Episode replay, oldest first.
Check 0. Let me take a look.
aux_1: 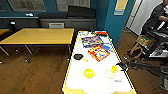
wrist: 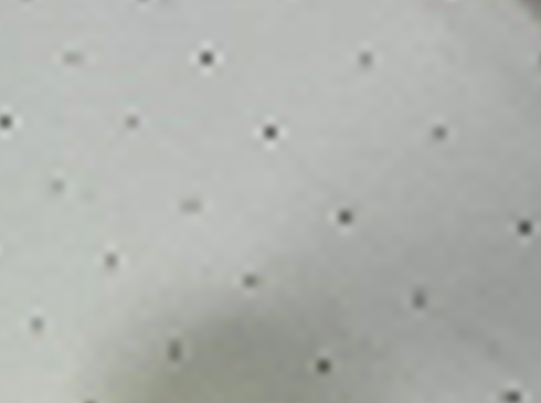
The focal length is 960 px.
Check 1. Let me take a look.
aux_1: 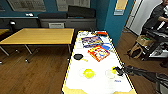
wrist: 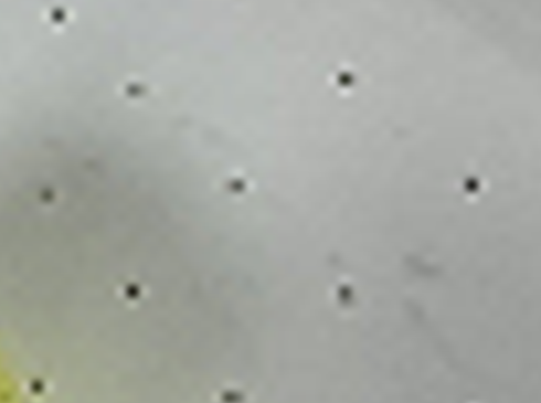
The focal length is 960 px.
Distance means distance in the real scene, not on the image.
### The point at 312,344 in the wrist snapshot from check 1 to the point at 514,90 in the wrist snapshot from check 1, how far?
50 mm

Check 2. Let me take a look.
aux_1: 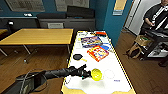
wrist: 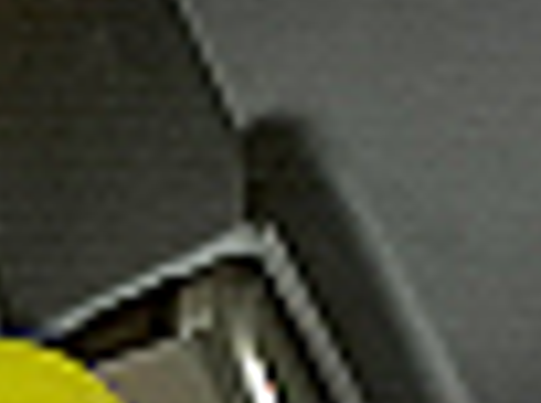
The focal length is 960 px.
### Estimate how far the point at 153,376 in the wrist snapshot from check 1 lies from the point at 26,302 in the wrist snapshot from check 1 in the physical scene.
29 mm

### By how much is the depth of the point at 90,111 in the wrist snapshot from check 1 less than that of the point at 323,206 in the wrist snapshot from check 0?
52 mm

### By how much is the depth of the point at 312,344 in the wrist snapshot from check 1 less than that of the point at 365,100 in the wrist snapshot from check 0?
70 mm

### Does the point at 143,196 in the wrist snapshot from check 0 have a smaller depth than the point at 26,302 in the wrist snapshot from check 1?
No

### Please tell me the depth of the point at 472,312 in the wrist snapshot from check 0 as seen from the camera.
218 mm

